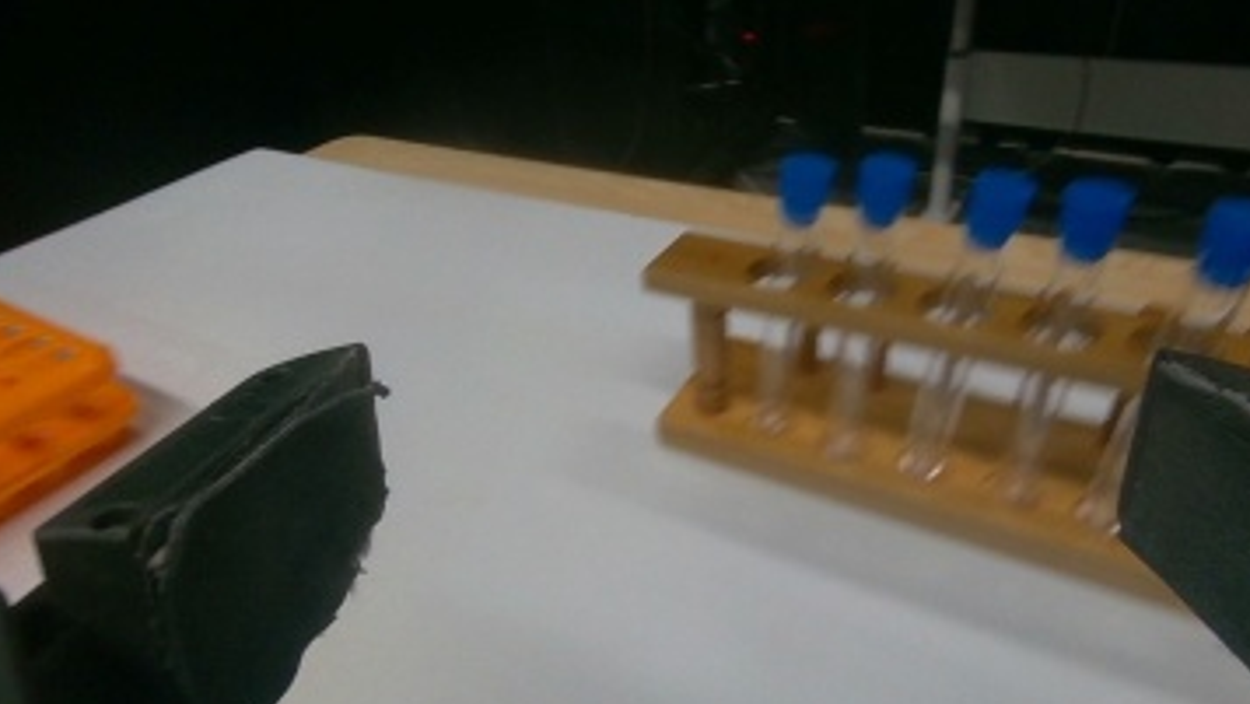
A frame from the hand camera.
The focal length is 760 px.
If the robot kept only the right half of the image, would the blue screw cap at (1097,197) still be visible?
Yes.
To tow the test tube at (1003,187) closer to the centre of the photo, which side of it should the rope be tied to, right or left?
Left.
